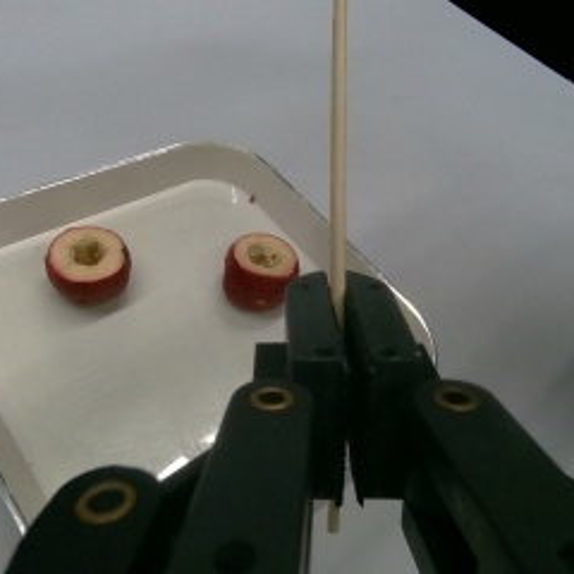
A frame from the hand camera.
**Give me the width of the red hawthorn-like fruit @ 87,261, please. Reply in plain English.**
To grasp the red hawthorn-like fruit @ 87,261, the gripper must open about 1.1 inches.

